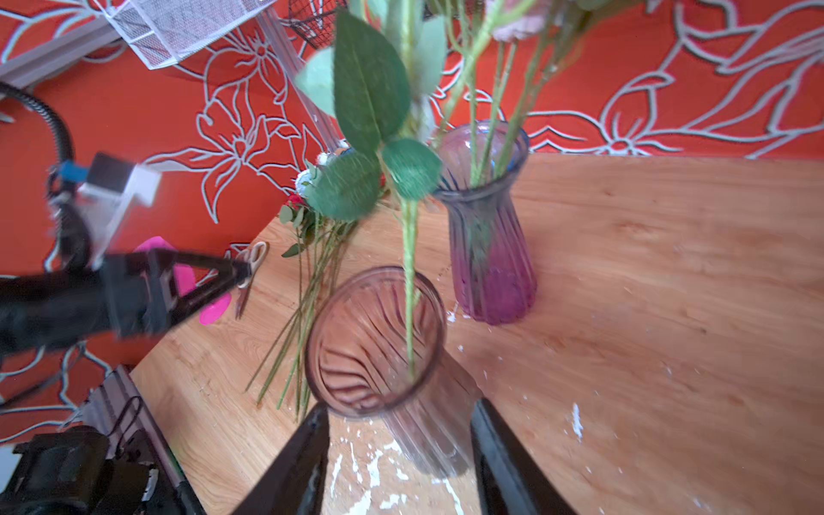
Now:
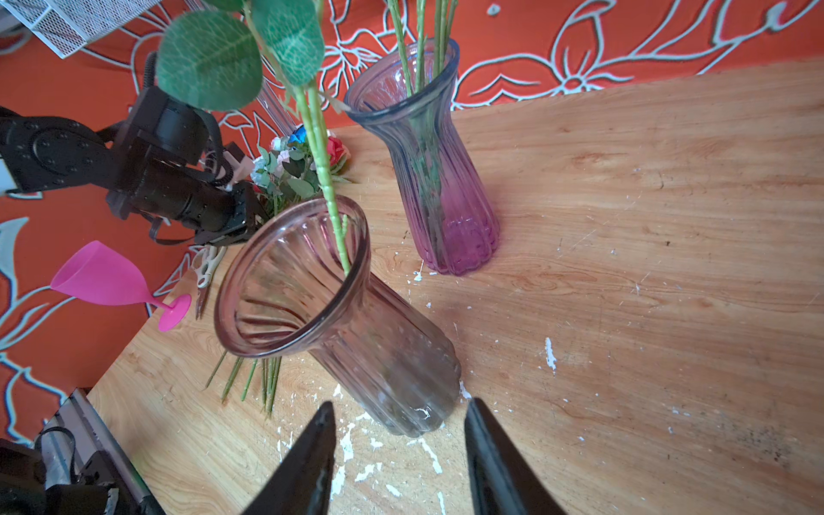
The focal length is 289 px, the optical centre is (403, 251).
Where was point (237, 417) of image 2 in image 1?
[270, 423]
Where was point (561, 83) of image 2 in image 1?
[608, 143]
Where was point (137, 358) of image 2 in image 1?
[178, 345]
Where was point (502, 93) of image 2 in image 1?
[547, 143]
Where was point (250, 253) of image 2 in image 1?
[328, 303]
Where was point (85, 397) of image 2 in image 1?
[128, 374]
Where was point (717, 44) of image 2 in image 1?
[773, 132]
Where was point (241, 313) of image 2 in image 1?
[323, 363]
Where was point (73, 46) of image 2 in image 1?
[161, 59]
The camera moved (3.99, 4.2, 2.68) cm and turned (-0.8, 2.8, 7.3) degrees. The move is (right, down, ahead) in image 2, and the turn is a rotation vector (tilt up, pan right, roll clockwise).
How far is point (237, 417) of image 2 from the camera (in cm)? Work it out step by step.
In image 1: (270, 423)
Lens distortion: small, but non-square pixels can throw off triangulation
Depth by eye ≈ 37.8 cm
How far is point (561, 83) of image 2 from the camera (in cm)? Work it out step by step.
In image 1: (608, 143)
Lens distortion: small, but non-square pixels can throw off triangulation
Depth by eye ≈ 49.9 cm
